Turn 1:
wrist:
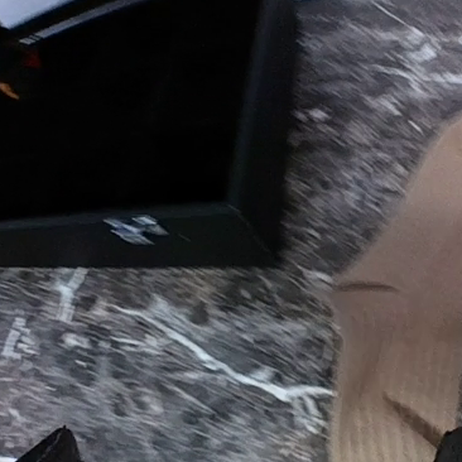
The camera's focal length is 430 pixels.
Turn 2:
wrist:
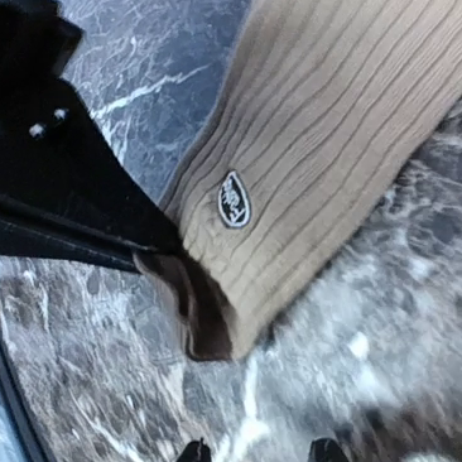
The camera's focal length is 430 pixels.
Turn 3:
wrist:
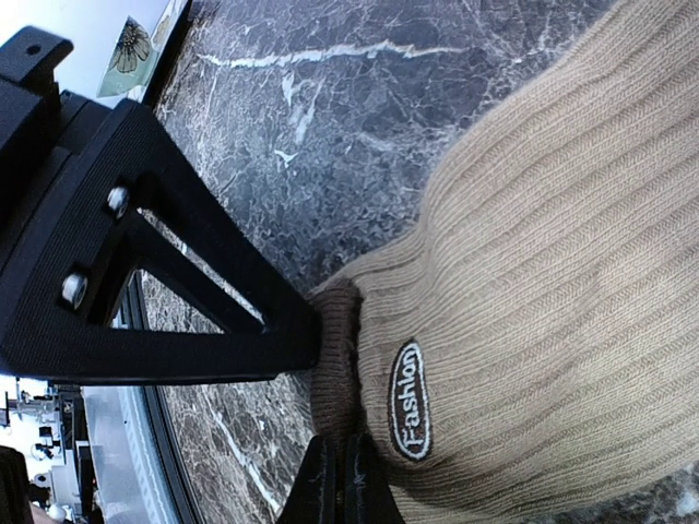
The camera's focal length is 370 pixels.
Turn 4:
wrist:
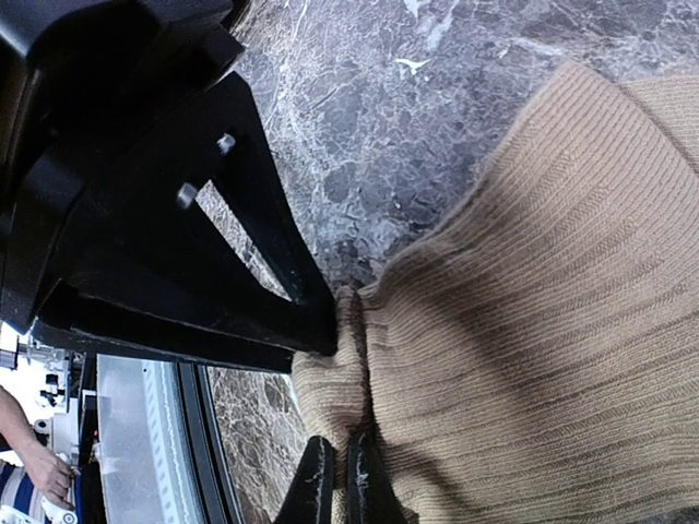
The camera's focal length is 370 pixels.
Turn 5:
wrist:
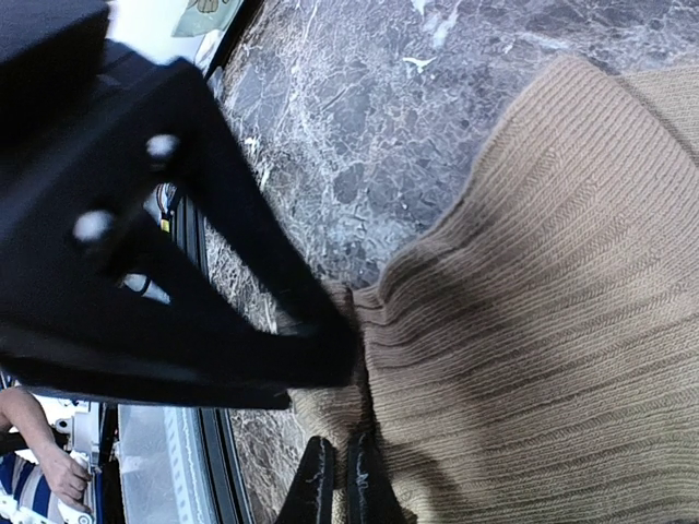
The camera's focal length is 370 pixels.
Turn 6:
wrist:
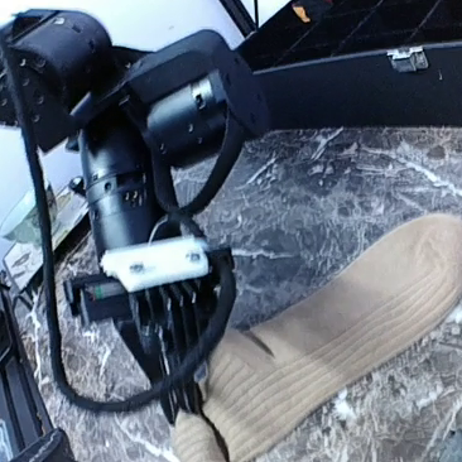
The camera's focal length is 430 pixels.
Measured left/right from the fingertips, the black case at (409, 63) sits 111 millimeters to the right.
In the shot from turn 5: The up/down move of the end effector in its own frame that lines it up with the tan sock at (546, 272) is 57 millimeters up.
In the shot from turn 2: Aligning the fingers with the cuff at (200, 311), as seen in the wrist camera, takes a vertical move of 9 millimeters up.
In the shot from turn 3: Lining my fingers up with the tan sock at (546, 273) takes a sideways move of 36 millimeters to the right.
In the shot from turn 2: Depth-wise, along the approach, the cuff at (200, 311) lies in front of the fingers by 50 millimeters.
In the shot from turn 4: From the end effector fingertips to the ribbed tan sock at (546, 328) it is 63 millimeters.
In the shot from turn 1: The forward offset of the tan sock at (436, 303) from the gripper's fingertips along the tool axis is 132 millimeters.
